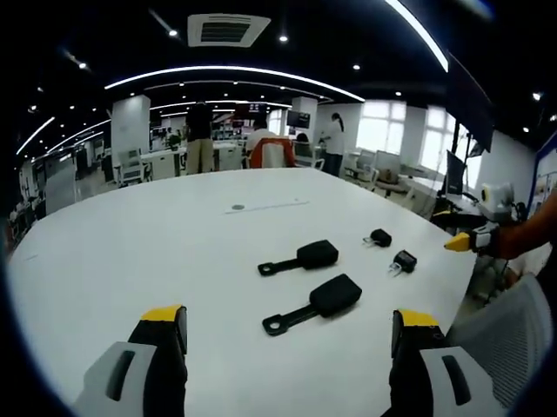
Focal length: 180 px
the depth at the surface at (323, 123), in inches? The camera sees the surface at (323, 123) at a depth of 227.9 in.
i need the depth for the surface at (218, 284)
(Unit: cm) Measured from the camera, the surface at (218, 284) is 27.9 cm away.
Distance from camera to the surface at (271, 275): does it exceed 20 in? no
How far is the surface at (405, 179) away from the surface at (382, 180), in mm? A string stretched from the surface at (405, 179) to the surface at (382, 180) would measure 849 mm.
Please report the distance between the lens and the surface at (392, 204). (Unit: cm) The camera is separated from the surface at (392, 204) by 76.4 cm.
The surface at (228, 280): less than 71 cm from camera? yes
